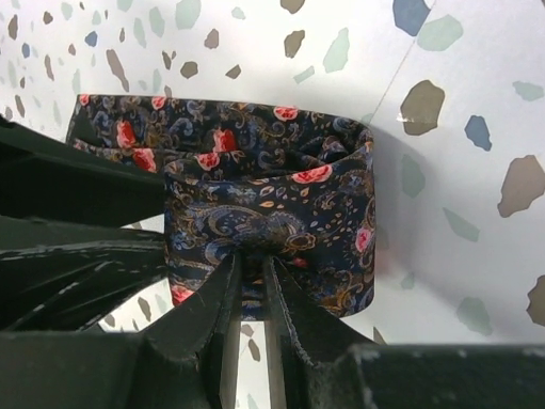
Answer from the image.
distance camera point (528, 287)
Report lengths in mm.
Roughly 140 mm.

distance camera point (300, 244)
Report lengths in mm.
Roughly 137 mm.

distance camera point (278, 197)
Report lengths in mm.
Roughly 128 mm.

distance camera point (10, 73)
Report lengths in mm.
Roughly 367 mm.

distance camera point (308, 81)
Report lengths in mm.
Roughly 175 mm.

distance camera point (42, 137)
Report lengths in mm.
Roughly 165 mm.

